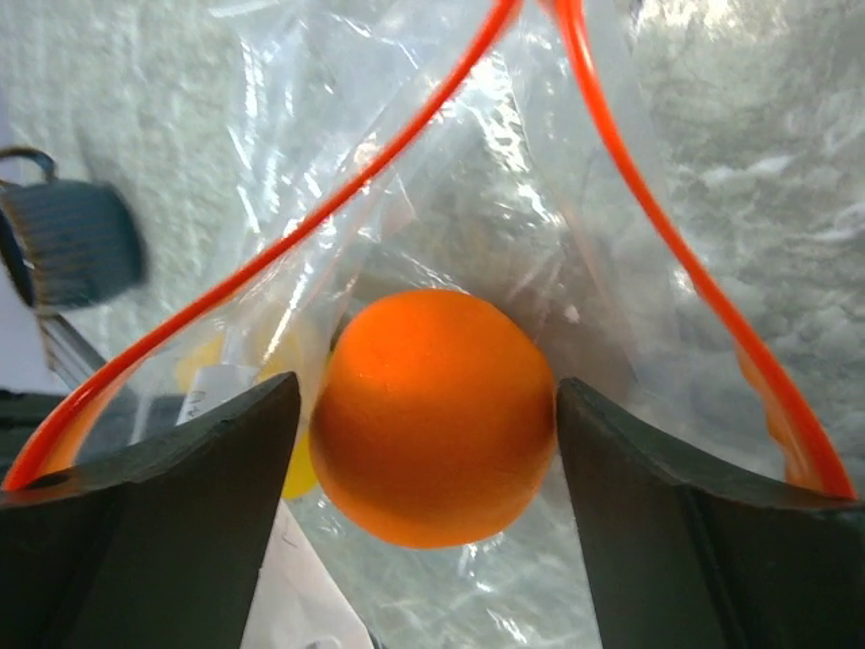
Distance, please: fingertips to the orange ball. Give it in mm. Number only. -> 20
